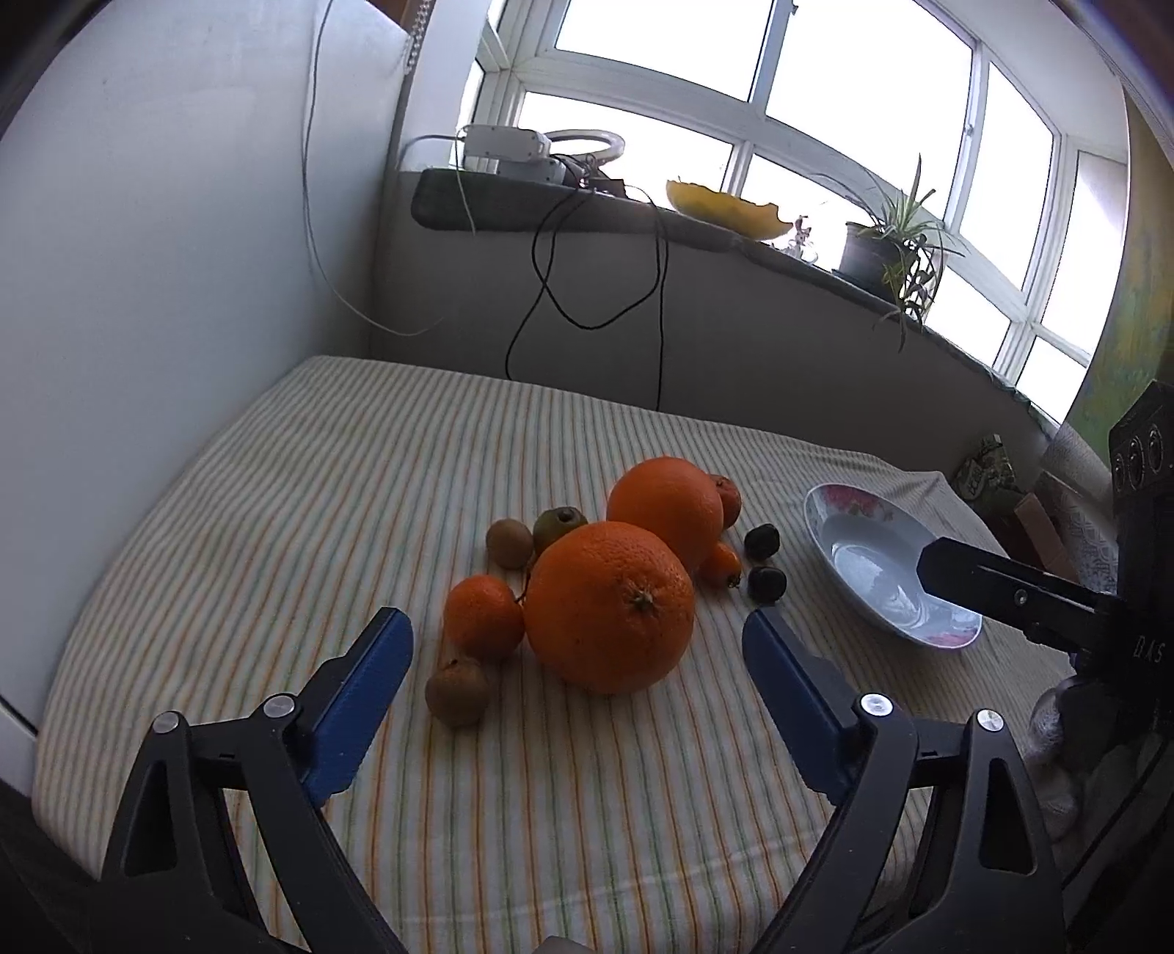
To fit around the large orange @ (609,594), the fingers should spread 7 cm.
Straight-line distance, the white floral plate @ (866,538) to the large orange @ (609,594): 28 cm.
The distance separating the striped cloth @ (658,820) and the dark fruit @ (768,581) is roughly 16 cm.
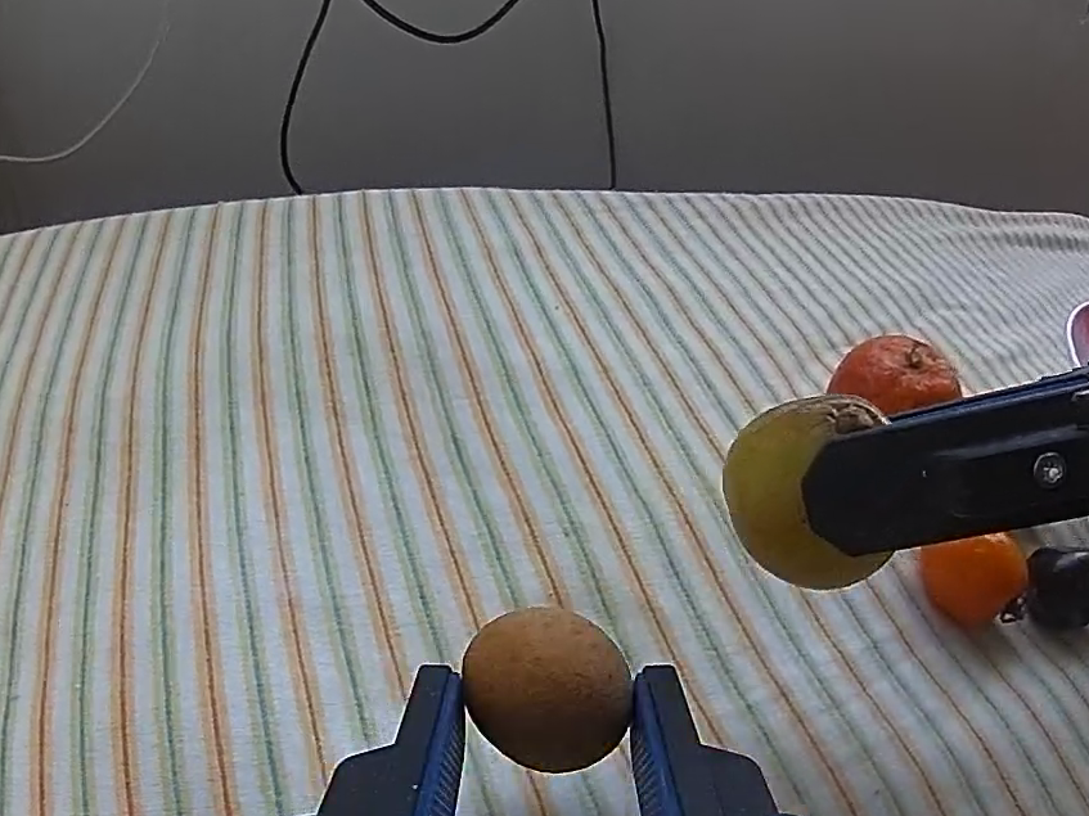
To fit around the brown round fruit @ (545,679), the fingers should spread 3 cm.
